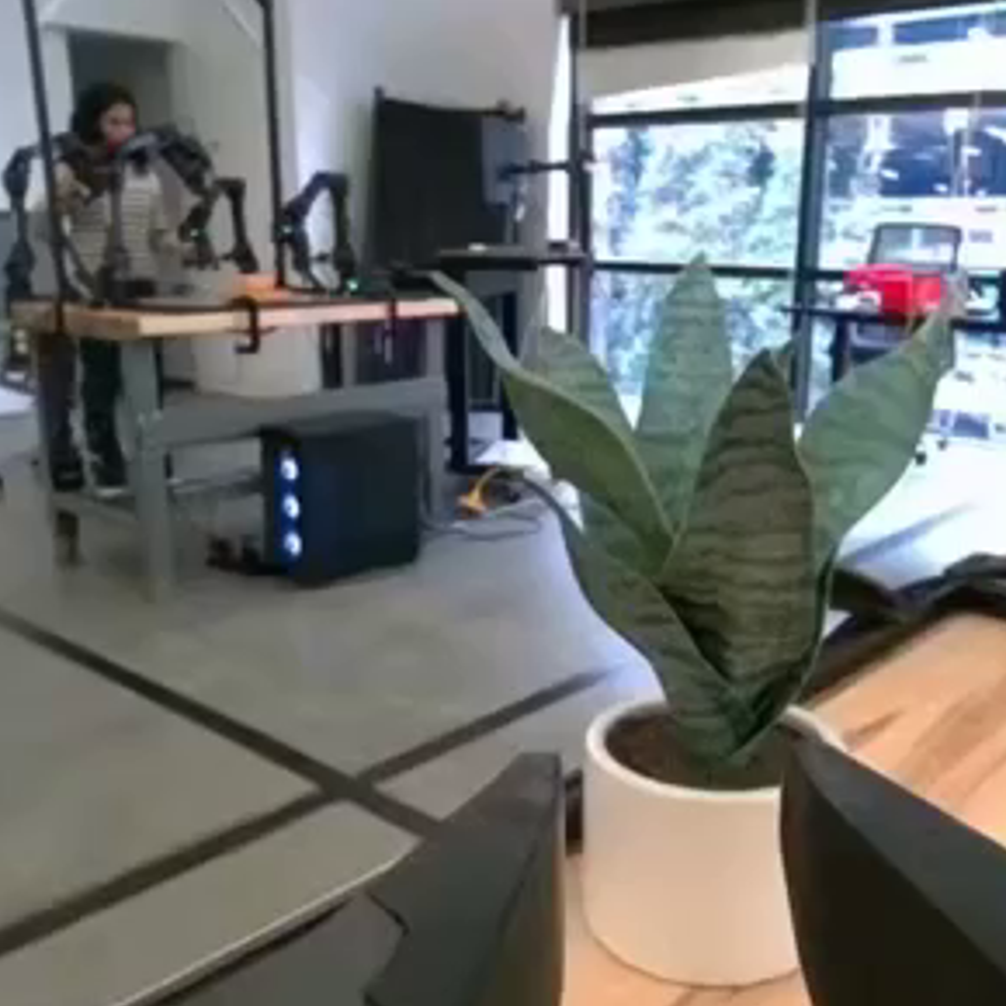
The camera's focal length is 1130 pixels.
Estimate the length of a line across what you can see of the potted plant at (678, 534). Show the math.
Physical span ≈ 25.8 cm
Opposite edges: (643, 968), (701, 266)
Span in the image = sqrt((701 - 643)^2 + (968 - 266)^2) = 704 px
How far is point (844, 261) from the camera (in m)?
4.732
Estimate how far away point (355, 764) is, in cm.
245.2
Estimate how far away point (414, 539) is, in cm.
375.4
